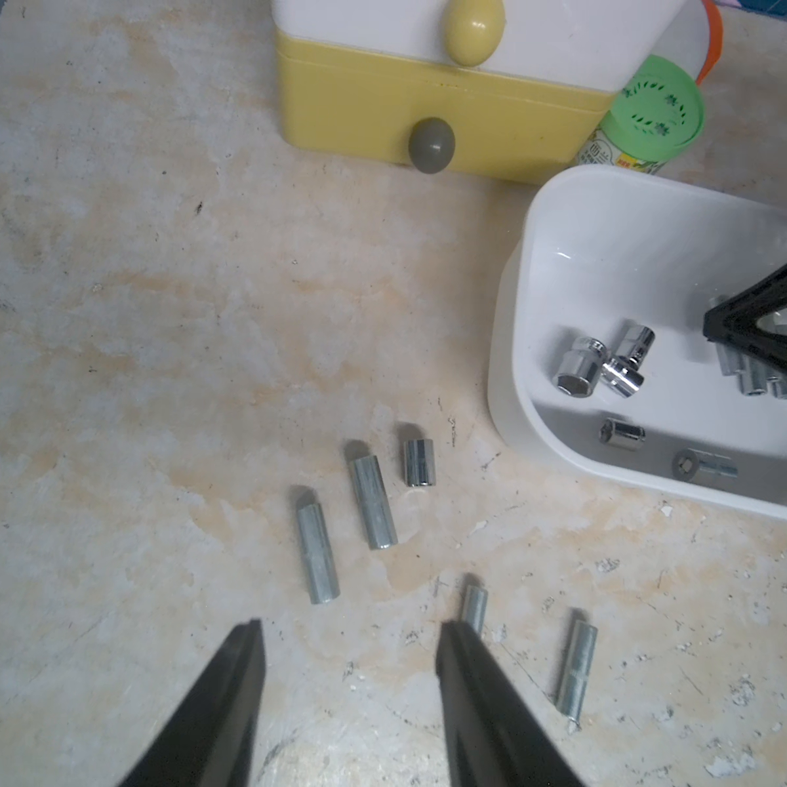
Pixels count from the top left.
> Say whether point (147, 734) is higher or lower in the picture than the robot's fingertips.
lower
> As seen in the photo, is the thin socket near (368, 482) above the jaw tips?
yes
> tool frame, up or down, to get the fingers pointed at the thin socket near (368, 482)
down
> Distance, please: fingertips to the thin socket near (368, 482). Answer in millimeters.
152 mm
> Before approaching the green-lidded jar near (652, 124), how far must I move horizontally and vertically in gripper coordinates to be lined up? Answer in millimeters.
183 mm to the right and 106 mm up
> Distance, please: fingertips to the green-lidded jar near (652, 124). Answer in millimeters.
333 mm
